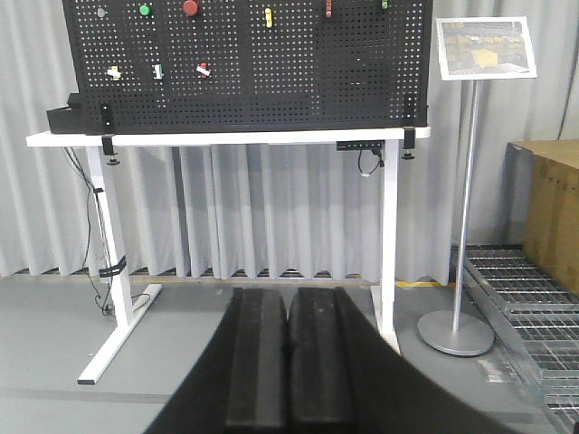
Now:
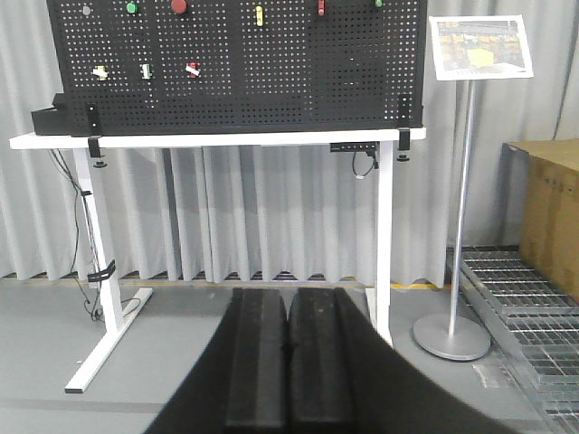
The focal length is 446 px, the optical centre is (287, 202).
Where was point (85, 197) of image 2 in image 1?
[97, 194]
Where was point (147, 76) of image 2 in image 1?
[159, 76]
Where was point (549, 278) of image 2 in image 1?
[553, 276]
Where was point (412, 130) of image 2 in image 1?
[417, 129]
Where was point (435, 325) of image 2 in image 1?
[439, 321]
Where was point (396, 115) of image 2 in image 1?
[402, 114]
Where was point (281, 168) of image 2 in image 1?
[288, 167]
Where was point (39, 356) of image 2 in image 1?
[51, 349]
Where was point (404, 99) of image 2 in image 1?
[410, 99]
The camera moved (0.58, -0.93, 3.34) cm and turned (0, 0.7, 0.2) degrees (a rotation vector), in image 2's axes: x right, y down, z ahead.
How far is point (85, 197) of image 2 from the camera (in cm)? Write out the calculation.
Match in image 1: (97, 194)
Lens distortion: small
With the camera's turn undone = (97, 194) rotated by (0, -0.7, -0.2) degrees = (91, 195)
Disparity in x = 91 - 85 = 6 px, too small to triangulate
Estimated depth ≈ 162.4 cm
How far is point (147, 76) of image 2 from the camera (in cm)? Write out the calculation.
Match in image 1: (159, 76)
Lens distortion: small
With the camera's turn undone = (159, 76) rotated by (0, -0.7, -0.2) degrees = (153, 76)
Disparity in x = 153 - 147 = 6 px, too small to triangulate
Estimated depth ≈ 125.5 cm
